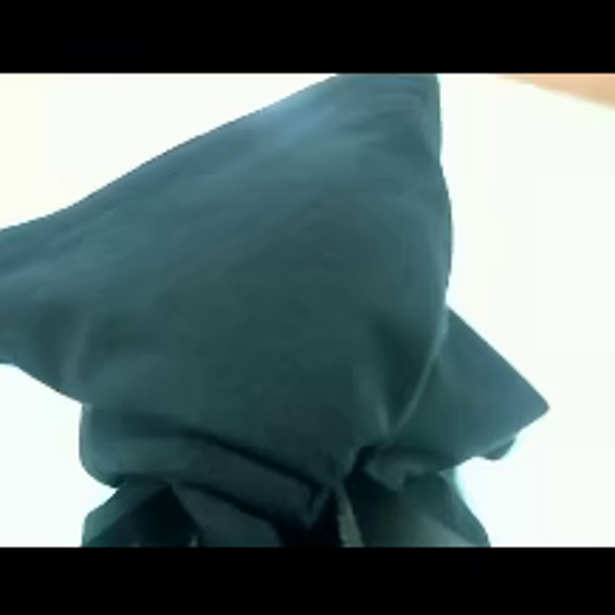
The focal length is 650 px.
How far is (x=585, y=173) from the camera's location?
1.979 feet

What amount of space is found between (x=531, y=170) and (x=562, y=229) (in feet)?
0.222

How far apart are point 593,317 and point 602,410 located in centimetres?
7.9

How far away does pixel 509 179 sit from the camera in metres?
0.620

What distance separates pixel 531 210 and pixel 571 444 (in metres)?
0.214

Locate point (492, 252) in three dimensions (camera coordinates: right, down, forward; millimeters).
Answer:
(164, -48, 591)

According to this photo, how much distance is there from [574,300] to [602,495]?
0.159m

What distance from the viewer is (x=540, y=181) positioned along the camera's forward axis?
24.02 inches

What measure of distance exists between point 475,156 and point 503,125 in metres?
0.041

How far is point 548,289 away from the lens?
1.854 feet

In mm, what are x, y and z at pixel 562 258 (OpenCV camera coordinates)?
(218, -42, 574)

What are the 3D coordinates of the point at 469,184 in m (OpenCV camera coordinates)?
(0.152, -0.115, 0.626)

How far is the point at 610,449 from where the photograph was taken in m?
0.501

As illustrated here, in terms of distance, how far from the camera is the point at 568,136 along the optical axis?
24.48 inches

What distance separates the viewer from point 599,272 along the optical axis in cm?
56.1

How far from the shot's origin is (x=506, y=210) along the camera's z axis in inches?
23.89

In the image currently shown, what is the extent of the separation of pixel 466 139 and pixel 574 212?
0.126 meters

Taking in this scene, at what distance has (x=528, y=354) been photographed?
1.785 ft
